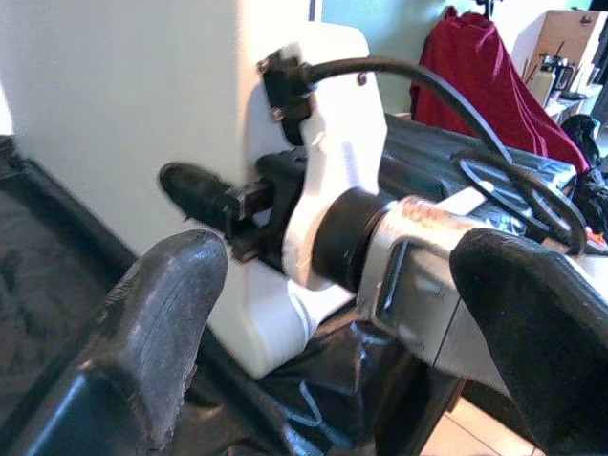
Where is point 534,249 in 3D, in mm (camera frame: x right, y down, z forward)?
(46, 4, 77)

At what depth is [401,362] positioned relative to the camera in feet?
1.004

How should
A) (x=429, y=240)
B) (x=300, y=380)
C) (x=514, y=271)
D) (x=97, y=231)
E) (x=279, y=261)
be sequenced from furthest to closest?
1. (x=97, y=231)
2. (x=300, y=380)
3. (x=279, y=261)
4. (x=429, y=240)
5. (x=514, y=271)

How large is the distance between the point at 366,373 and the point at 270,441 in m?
0.088

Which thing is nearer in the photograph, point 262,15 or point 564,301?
point 564,301

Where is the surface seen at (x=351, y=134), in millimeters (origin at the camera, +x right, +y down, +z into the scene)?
(21, -42, 174)

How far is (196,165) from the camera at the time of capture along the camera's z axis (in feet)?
0.709

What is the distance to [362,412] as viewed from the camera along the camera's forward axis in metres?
0.270

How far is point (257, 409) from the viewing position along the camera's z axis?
0.242m

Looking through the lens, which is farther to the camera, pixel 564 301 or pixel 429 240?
pixel 429 240

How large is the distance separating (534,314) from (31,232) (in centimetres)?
42.8

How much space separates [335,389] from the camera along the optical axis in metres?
0.267

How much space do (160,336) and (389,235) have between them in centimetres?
10.7

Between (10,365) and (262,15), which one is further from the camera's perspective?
(10,365)

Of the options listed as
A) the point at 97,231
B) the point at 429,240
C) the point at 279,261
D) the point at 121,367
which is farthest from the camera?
the point at 97,231

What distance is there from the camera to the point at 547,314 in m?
0.068

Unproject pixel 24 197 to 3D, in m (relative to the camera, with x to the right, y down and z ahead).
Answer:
(-0.301, -0.033, 0.418)

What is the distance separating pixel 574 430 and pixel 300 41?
154 millimetres

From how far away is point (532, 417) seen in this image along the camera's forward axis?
74mm

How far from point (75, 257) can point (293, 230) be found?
0.881ft

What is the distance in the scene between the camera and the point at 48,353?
261 millimetres

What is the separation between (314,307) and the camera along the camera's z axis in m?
0.287

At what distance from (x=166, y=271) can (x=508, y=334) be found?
0.227 feet
